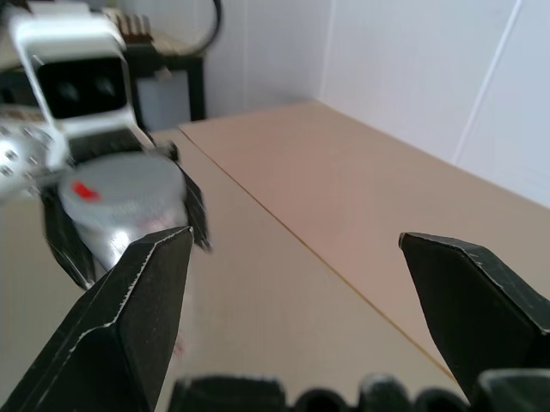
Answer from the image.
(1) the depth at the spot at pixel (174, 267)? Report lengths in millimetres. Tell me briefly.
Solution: 86 mm or so.
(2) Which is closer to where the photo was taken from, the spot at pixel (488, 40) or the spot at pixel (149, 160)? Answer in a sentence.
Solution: That's the spot at pixel (149, 160).
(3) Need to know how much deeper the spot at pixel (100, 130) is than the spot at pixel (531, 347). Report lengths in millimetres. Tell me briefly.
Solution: 129 mm behind.
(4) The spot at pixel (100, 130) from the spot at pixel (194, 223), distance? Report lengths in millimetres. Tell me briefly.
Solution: Roughly 79 mm in a straight line.
